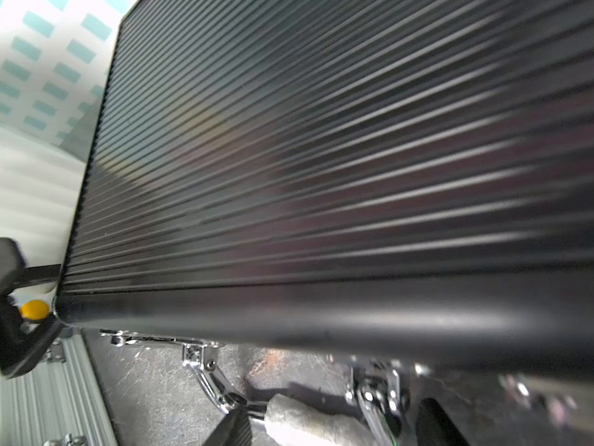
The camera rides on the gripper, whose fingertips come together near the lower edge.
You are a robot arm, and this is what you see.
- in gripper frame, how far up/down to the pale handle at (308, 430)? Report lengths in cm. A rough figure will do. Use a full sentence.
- The TCP, moving up or down in the gripper frame to center on the pale handle at (308, 430), needs to go 3 cm down.
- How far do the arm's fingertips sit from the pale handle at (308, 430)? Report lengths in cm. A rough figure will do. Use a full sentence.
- The distance from the fingertips to the pale handle at (308, 430) is 4 cm.
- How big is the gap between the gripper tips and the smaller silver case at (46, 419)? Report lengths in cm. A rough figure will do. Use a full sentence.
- The gap between the jaw tips and the smaller silver case at (46, 419) is about 24 cm.
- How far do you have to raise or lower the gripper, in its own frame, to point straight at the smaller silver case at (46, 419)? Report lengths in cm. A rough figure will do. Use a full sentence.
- The TCP, moving up or down in the tool frame to center on the smaller silver case at (46, 419), needs to go 11 cm down.
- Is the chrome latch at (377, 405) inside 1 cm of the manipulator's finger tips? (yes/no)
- no
